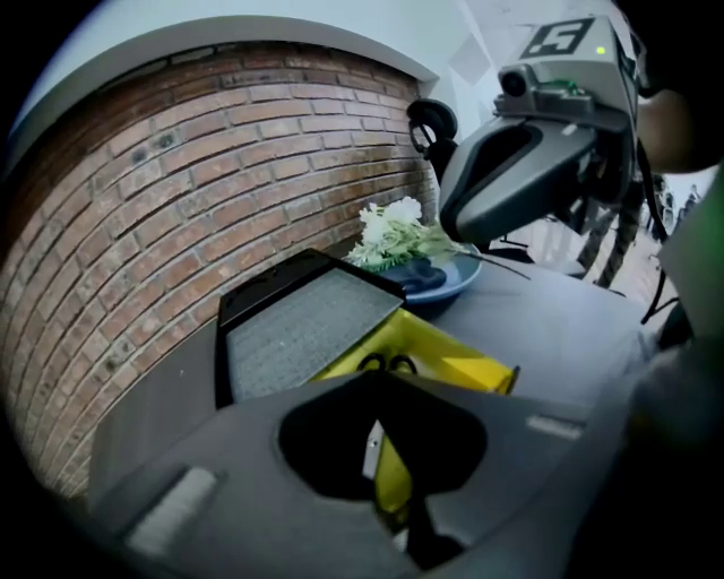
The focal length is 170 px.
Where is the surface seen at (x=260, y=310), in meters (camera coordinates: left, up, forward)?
(0.152, -0.033, 0.220)

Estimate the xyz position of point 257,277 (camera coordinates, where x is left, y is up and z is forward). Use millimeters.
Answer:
(203, 19, 284)

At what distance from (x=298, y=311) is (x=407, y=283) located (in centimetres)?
17.4

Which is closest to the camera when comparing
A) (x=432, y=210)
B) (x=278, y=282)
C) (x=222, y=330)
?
(x=222, y=330)

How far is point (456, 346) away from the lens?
14.3 centimetres

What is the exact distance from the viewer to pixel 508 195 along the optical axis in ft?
0.195

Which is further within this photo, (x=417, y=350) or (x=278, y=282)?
(x=278, y=282)

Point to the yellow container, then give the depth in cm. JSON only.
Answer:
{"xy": [453, 355], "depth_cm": 15.5}

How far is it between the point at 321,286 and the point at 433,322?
6.50 inches

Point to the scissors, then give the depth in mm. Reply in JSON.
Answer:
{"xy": [390, 364], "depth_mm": 183}

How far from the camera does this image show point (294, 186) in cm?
42.1

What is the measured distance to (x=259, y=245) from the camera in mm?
410

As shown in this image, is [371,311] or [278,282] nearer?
[371,311]

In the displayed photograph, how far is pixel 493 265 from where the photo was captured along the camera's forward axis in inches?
11.40

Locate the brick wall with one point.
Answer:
[170,227]

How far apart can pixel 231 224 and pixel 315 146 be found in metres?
0.329

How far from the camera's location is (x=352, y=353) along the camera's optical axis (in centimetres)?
20.2

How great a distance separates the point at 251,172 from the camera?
0.334m

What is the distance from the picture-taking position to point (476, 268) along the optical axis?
0.817ft

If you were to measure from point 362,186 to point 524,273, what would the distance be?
56.6 cm
